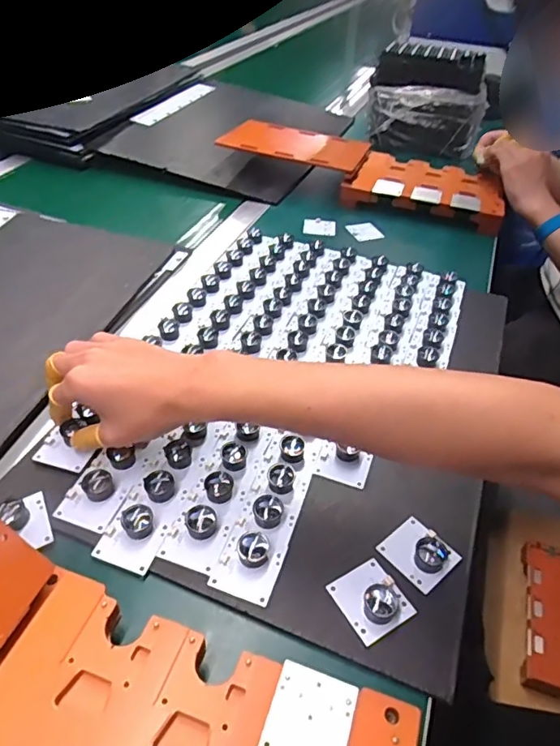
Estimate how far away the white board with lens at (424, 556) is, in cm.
39.1
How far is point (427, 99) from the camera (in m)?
0.948
